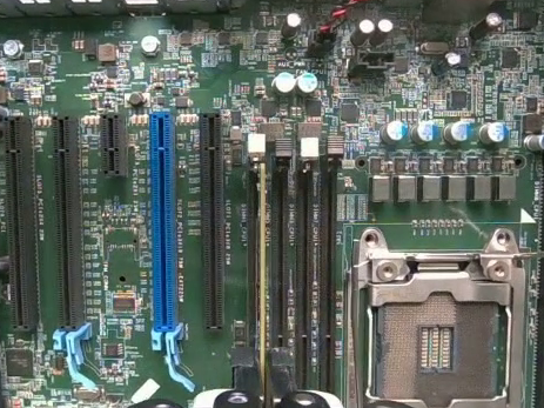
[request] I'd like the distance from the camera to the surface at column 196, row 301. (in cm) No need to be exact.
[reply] 20 centimeters
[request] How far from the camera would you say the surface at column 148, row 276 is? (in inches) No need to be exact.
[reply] 8 inches
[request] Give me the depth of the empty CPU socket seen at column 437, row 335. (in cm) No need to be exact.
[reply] 20 centimeters
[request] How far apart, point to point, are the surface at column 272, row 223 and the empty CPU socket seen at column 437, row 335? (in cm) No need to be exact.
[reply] 9 centimeters
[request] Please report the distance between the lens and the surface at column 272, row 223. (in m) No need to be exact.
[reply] 0.20 meters
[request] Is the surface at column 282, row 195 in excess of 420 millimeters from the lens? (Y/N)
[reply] N
